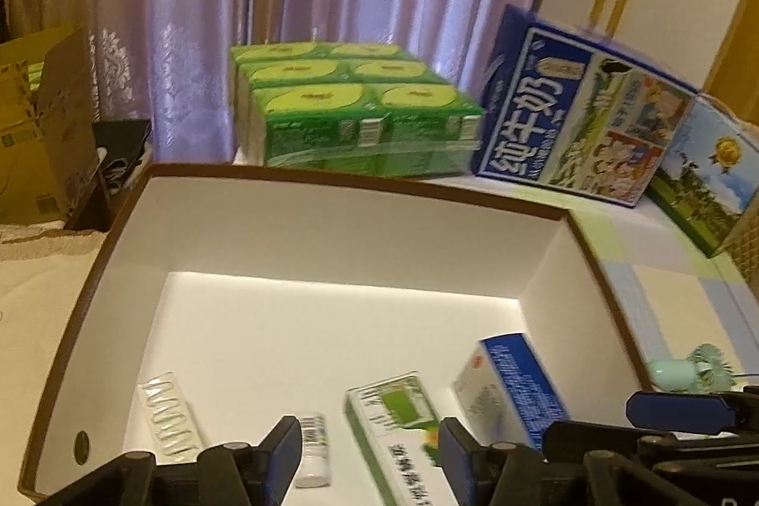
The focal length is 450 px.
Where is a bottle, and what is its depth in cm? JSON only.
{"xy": [313, 448], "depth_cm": 28.2}
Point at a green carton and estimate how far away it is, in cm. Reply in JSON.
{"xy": [403, 451], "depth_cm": 28.4}
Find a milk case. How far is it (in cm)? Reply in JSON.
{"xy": [580, 127], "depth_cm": 50.3}
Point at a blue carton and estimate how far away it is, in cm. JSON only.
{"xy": [514, 395], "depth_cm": 28.4}
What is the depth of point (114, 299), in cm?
25.7
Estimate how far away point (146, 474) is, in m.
0.081
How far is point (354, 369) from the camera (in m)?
0.354
